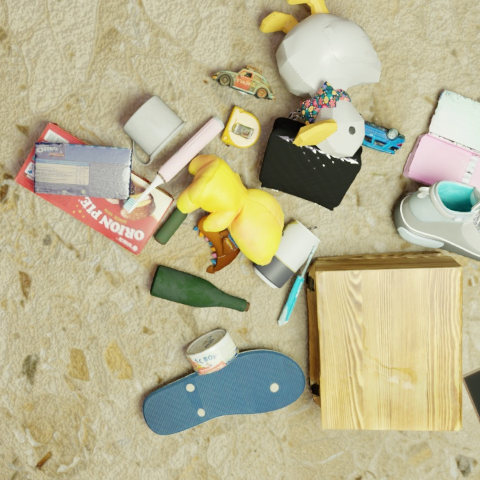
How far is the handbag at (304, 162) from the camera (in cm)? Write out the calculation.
Edge pixels: (265, 148), (355, 178)
Physical span parallel to the image plane ≈ 15.8 cm
Span in pixels = √((355 − 265)² + (178 − 148)²) = 95 px
Focal length ≈ 610 px
Depth = focal length × physical span / span in pixels = 610 × 15.8 / 95 = 101.5 cm
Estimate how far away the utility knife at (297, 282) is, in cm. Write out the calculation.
Edge pixels: (315, 245), (280, 325)
Physical span parallel to the image plane ≈ 15.2 cm
Span in pixels = √((315 − 280)² + (325 − 245)²) = 87 px
Depth = focal length × physical span / span in pixels = 610 × 15.2 / 87 = 106.6 cm
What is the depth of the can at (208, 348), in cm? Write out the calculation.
Edge pixels: (190, 363), (232, 340)
Physical span parallel to the image plane ≈ 8.4 cm
Span in pixels = √((232 − 190)² + (363 − 340)²) = 48 px
Depth = focal length × physical span / span in pixels = 610 × 8.4 / 48 = 106.8 cm
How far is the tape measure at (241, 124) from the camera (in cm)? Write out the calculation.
Edge pixels: (249, 112), (236, 147)
Physical span parallel to the image plane ≈ 6.3 cm
Span in pixels = √((249 − 236)² + (147 − 112)²) = 37 px
Depth = focal length × physical span / span in pixels = 610 × 6.3 / 37 = 103.9 cm
